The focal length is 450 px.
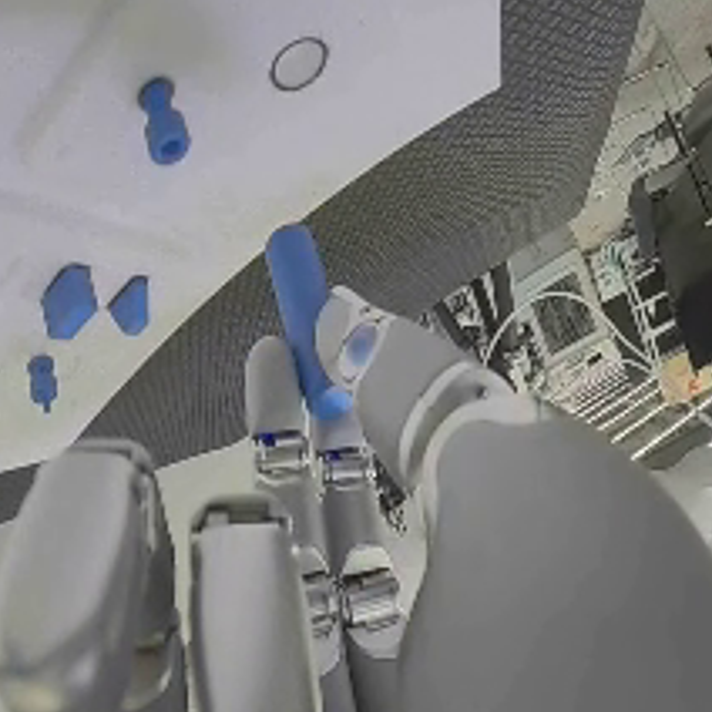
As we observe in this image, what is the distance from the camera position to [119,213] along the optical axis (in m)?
0.176

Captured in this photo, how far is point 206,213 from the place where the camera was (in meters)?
0.214

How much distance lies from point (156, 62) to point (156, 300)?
0.138 meters

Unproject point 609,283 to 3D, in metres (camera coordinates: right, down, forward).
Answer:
(1.892, -0.523, 3.117)

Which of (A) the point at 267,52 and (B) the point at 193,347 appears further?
(B) the point at 193,347

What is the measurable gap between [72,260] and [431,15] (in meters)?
0.164

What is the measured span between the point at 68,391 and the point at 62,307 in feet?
0.380

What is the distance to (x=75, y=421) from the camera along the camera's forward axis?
0.309 meters

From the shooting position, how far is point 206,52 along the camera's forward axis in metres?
0.138

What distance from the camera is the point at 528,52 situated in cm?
22.1

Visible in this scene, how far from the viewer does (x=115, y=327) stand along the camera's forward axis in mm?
245

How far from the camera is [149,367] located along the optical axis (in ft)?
1.066

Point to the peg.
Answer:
[297, 300]

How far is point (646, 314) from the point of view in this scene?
2.947 m

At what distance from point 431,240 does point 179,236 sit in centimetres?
25.2

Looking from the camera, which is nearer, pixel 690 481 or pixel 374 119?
pixel 374 119

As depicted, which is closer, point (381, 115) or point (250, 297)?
point (381, 115)

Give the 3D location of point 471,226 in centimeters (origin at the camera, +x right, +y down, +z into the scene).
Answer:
(10.8, -10.3, 42.9)
